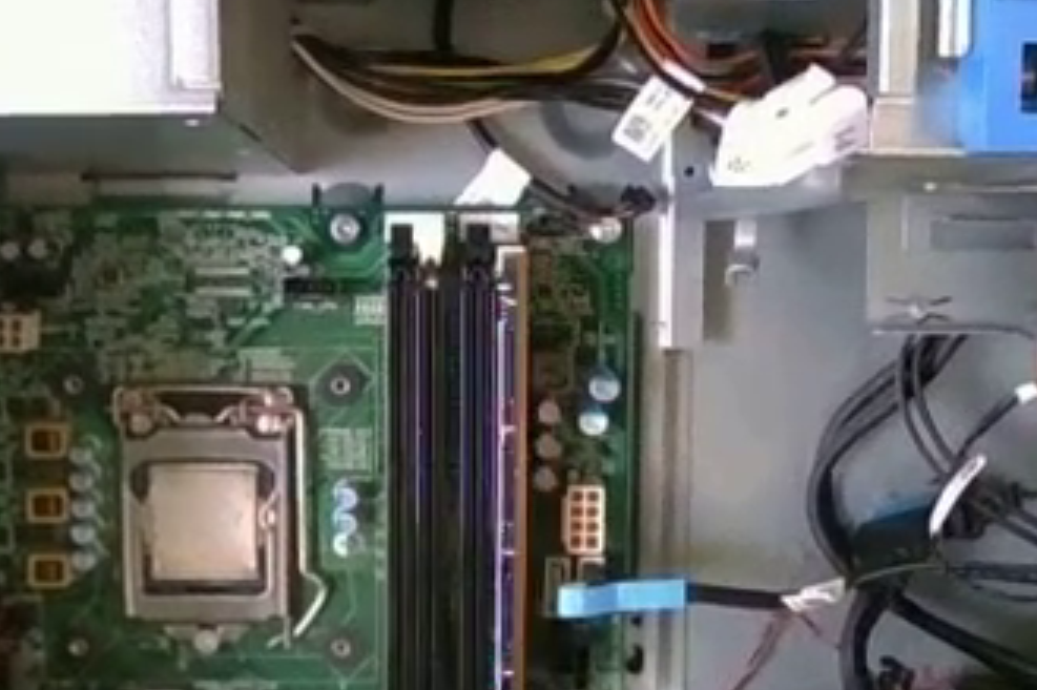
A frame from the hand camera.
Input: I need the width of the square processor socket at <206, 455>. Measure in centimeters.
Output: around 4.6cm
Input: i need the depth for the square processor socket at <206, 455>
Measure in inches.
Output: around 13.7in
